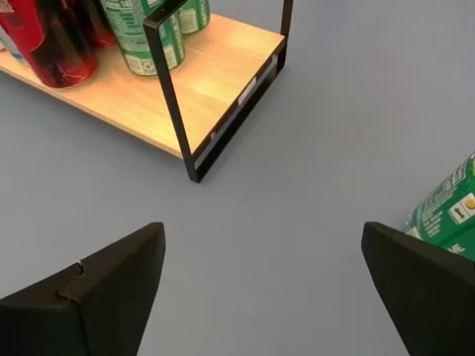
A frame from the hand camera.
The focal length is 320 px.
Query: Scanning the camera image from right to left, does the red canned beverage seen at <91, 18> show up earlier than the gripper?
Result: no
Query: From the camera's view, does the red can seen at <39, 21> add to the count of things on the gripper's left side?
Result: yes
